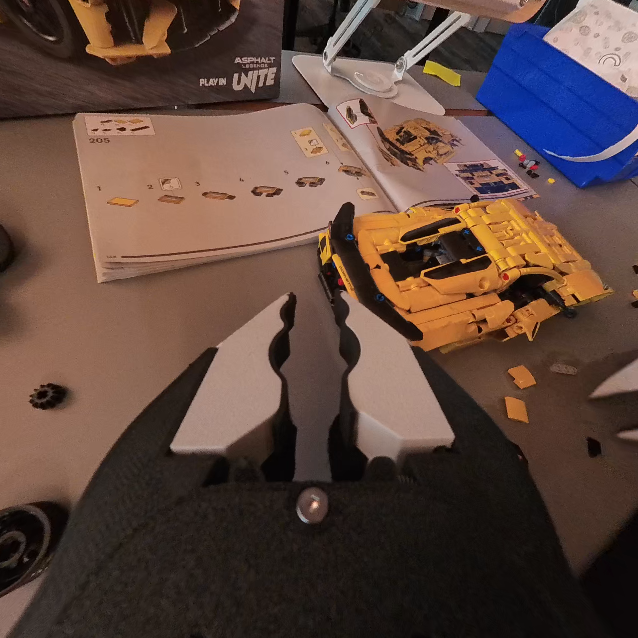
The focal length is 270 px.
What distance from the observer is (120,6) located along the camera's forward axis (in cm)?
21.7

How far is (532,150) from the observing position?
0.46 m

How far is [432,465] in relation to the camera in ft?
0.20

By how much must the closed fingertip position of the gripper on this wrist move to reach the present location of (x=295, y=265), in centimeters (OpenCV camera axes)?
(-2.0, -3.1, 7.4)

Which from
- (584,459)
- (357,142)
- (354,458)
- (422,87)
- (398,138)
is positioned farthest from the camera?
(422,87)

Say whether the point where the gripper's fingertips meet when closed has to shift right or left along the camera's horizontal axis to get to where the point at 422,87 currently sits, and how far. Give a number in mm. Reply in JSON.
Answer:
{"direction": "right", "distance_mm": 180}

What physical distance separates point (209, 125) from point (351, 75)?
27.8 cm

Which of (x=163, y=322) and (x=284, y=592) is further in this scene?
(x=163, y=322)

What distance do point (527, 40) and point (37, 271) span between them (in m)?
0.69

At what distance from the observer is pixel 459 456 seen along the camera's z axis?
0.203ft

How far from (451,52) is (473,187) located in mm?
3819

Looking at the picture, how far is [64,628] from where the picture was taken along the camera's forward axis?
0.122 feet

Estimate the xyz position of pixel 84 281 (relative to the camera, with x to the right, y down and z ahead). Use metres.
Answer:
(-0.158, -0.025, 0.181)

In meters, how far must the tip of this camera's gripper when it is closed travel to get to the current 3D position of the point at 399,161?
0.26

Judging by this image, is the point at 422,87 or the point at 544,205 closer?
the point at 544,205

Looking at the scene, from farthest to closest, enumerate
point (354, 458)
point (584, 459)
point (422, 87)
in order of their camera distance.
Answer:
point (422, 87), point (584, 459), point (354, 458)

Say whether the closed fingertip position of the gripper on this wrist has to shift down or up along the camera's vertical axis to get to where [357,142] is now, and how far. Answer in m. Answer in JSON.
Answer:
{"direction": "up", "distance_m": 0.191}

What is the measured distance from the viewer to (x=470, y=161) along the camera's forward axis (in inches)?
15.04

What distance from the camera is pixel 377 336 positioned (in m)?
0.10

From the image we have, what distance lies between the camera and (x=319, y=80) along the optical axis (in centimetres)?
39.5

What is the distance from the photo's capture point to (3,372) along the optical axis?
0.15 m

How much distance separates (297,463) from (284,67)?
51.8 cm

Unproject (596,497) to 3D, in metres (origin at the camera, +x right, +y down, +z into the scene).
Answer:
(0.194, 0.125, 0.187)

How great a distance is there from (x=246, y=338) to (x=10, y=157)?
284mm

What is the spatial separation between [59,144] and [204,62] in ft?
0.53

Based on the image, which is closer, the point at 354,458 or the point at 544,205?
the point at 354,458

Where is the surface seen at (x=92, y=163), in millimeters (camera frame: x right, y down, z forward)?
(-189, -129, 223)
